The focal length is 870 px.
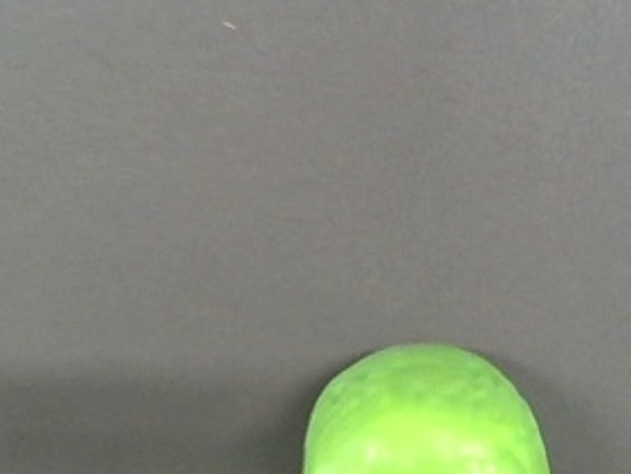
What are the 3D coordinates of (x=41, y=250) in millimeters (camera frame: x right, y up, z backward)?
(-92, -5, -298)

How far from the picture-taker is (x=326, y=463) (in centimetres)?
23.8

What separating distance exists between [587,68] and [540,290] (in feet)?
0.243

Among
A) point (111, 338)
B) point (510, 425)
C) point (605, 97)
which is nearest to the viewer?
point (510, 425)

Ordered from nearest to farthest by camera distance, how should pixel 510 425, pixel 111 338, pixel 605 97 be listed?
pixel 510 425, pixel 605 97, pixel 111 338

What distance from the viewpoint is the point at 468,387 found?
23.6 centimetres

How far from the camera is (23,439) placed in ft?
0.999

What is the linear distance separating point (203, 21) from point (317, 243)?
0.082 m

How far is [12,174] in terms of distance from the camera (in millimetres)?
297

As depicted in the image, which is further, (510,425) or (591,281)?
(591,281)

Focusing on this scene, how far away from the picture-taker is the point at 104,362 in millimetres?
300

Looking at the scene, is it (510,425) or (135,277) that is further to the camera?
(135,277)

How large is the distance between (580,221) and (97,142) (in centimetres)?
16.2

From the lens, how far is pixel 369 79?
0.284 meters

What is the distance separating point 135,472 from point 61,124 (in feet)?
0.398

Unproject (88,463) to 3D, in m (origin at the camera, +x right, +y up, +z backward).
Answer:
(-0.078, -0.078, -0.303)

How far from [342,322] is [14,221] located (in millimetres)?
116

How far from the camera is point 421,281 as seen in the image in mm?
288

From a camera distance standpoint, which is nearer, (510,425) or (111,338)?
(510,425)

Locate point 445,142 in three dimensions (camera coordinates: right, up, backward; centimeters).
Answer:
(4.3, 3.1, -28.4)

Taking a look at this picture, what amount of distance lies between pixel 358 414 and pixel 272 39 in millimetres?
126

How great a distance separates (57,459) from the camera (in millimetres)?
304

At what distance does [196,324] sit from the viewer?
0.296 m
